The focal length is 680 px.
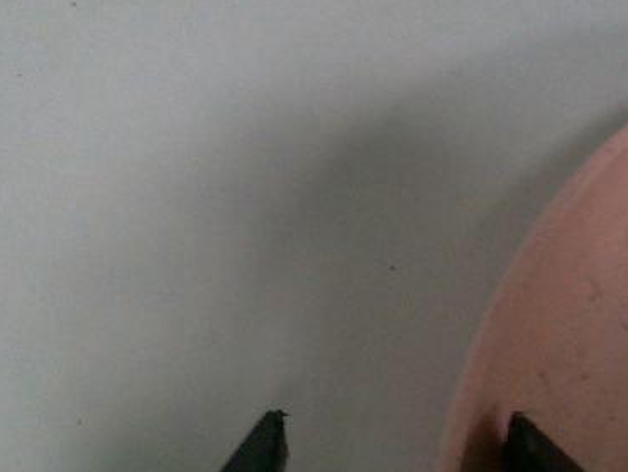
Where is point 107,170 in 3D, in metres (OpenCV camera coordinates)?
(-0.042, -0.013, 0.138)

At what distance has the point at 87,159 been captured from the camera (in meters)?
0.139

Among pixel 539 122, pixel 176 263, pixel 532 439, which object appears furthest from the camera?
pixel 539 122

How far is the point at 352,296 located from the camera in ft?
0.421

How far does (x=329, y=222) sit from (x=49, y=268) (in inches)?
2.13

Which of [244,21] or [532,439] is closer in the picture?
[532,439]

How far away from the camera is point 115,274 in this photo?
5.01 inches

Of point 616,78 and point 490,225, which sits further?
point 616,78

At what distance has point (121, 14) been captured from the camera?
15.8 centimetres

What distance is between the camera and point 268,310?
0.413ft

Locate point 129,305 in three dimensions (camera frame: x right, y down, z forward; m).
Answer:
(-0.034, 0.013, 0.125)

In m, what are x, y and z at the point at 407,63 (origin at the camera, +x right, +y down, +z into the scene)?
(0.021, -0.039, 0.156)

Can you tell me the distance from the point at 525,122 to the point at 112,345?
99mm

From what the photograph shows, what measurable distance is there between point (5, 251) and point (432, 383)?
84 millimetres

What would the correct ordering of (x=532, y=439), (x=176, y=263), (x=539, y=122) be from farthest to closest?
(x=539, y=122), (x=176, y=263), (x=532, y=439)

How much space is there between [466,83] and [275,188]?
0.052 m

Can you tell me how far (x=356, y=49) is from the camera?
0.157 m

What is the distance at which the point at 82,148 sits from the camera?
0.459 ft

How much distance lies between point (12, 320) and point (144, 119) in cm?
5.0

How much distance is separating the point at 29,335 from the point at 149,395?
0.98 inches

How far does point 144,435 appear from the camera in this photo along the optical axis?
114 millimetres

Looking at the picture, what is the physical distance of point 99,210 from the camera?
134 millimetres
